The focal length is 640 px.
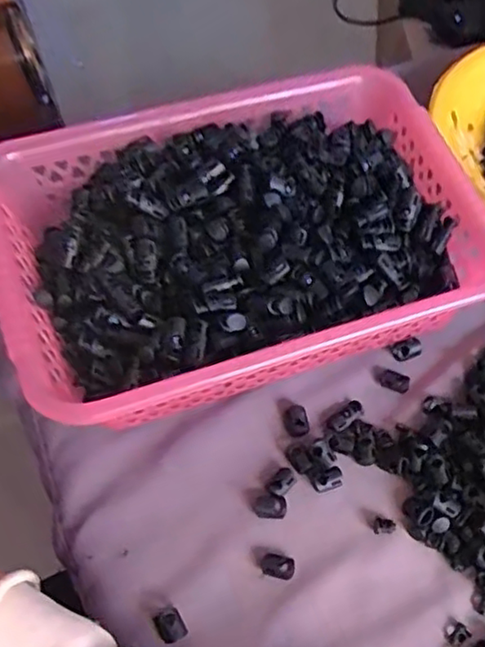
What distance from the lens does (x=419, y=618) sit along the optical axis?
34.6 cm

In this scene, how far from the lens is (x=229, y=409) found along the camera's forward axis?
43.7 cm

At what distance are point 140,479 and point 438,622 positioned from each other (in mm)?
208

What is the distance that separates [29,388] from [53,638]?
5.42 inches

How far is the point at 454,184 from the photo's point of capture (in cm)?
45.4

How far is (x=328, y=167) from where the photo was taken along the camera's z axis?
46.3 cm

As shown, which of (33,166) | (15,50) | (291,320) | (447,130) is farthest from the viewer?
(15,50)

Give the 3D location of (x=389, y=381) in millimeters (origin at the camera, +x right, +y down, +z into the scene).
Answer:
(103, 40, 440)

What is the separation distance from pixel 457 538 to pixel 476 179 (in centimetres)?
30.5

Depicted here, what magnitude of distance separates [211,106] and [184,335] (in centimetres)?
17.8

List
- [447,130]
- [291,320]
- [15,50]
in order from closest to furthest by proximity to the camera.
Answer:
[291,320] < [447,130] < [15,50]

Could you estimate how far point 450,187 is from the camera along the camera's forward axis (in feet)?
1.495

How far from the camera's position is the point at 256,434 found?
428mm

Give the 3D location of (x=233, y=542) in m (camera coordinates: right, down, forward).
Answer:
(-0.006, 0.136, 0.385)

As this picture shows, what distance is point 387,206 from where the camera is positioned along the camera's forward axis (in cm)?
44.6

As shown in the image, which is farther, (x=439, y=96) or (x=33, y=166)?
(x=439, y=96)

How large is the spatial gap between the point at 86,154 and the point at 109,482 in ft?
0.724

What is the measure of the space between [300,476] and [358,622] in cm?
10.1

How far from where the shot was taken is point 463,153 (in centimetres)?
54.9

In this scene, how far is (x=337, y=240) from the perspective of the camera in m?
0.434

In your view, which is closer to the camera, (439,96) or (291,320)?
(291,320)

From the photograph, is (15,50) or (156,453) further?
(15,50)

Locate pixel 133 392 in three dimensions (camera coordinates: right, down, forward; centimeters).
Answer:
(-5.8, 4.1, 36.8)
